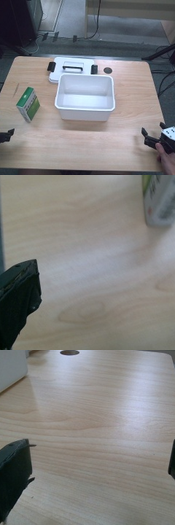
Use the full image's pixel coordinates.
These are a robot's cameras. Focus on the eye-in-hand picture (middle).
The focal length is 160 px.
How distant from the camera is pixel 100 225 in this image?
17.4 centimetres

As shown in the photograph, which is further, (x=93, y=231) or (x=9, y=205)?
(x=9, y=205)

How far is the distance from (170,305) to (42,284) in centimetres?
12.4

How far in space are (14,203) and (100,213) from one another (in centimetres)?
10.7

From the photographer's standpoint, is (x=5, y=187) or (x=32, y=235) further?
(x=5, y=187)

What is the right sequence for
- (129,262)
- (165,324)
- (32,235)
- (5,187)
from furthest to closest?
(5,187) > (32,235) > (129,262) > (165,324)

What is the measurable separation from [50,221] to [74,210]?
0.097 feet

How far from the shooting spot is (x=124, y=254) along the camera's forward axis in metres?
0.160

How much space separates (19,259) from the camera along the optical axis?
0.574 feet

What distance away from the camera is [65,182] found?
199 mm

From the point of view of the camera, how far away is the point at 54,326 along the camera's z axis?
0.486 ft

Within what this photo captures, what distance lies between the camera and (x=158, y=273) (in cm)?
14.9

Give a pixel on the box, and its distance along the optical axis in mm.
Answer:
(173,197), 124 mm

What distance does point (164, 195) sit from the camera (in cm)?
12.3

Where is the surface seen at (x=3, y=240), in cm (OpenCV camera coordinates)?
(-9.4, -2.5, 18.5)

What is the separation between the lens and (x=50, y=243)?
17.6 cm

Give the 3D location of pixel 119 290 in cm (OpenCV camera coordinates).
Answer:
(3.1, 2.7, 15.0)

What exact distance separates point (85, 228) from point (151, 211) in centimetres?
7.1
